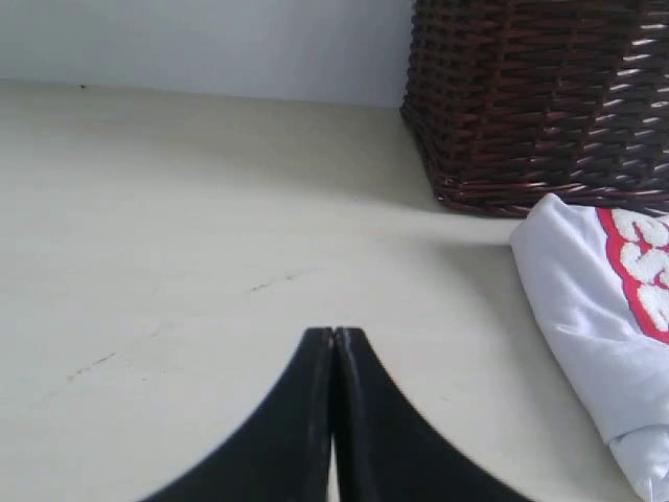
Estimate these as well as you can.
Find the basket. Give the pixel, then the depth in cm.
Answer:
(x=544, y=99), 39.3 centimeters
